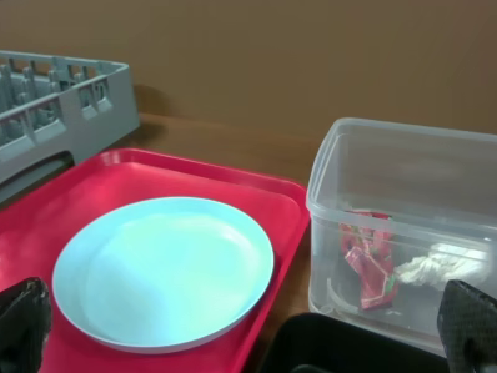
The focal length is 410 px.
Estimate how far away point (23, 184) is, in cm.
46.4
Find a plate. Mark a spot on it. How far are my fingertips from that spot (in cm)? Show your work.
Where the fingertips would meet: pixel (243, 298), depth ≈ 9.5 cm
Plate: pixel (164, 268), depth ≈ 36.1 cm
Ahead = object depth - fingertip depth = 36.1 - 9.5 = 26.6 cm
Right of the fingertips ≈ -7.2 cm
Down from the fingertips ≈ 7.1 cm
Distance = √(ahead² + right² + down²) = √(26.6² + (-7.2)² + 7.1²) = 28.5 cm
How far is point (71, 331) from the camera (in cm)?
30.2
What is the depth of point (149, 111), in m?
0.723
